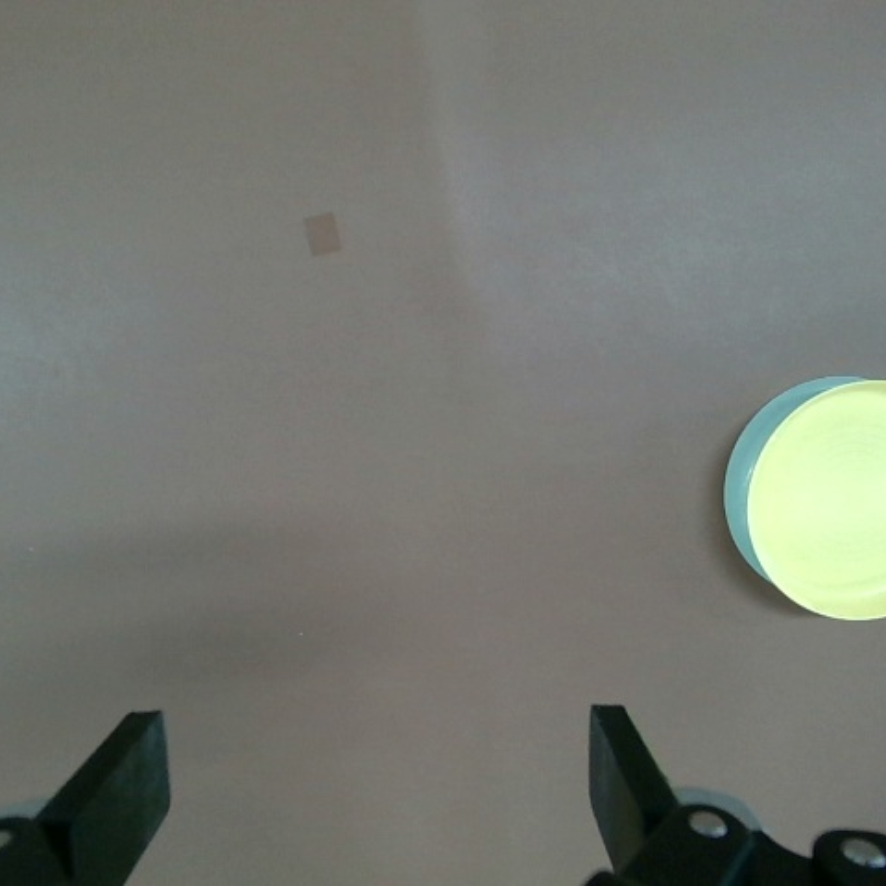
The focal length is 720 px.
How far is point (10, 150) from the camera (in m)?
0.541
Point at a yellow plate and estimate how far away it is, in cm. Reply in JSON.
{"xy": [870, 480], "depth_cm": 55.0}
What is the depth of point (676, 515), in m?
0.575
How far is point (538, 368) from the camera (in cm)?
56.1
